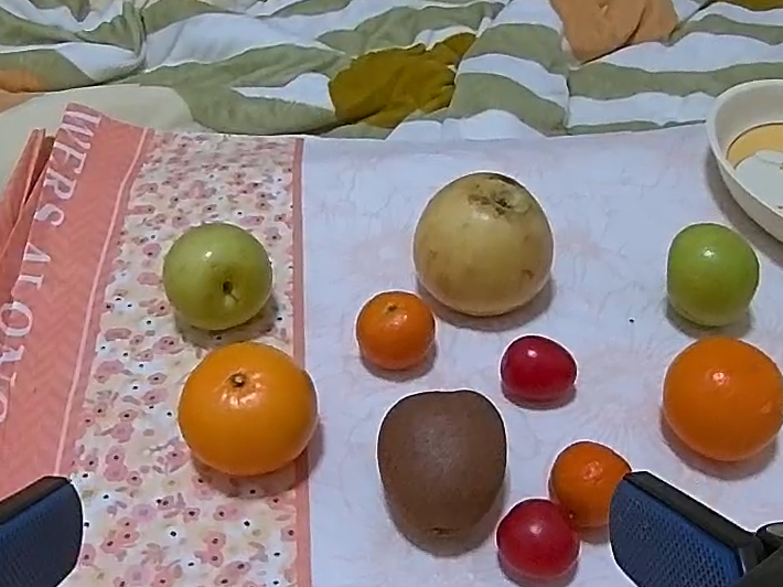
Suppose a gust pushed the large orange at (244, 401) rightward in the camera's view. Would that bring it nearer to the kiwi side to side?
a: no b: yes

b

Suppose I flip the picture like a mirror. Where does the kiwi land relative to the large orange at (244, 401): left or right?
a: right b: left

b

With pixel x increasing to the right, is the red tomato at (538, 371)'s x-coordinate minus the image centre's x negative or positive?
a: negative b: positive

b

